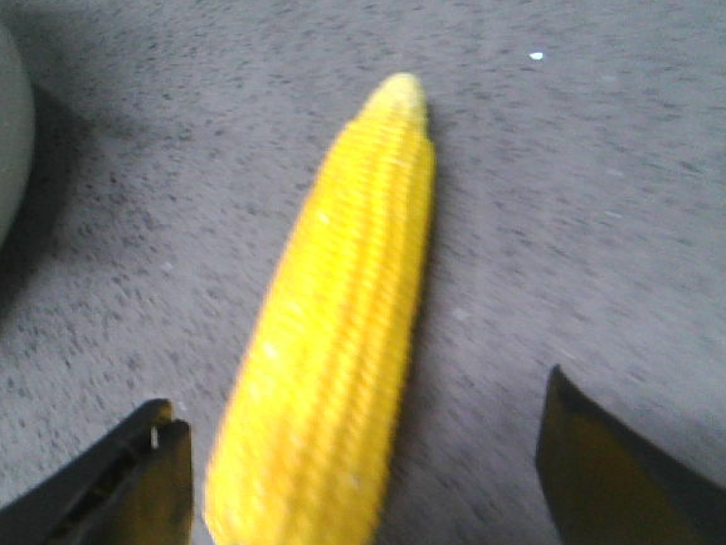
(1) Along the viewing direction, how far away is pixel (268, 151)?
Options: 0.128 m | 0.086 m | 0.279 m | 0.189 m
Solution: 0.279 m
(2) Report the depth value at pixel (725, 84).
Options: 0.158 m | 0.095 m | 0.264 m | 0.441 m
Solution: 0.264 m
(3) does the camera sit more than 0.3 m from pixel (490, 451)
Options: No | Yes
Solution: No
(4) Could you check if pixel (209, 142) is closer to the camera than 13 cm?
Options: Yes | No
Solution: No
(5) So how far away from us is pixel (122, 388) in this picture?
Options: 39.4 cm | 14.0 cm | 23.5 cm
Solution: 23.5 cm
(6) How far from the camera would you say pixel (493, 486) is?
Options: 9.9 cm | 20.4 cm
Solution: 20.4 cm
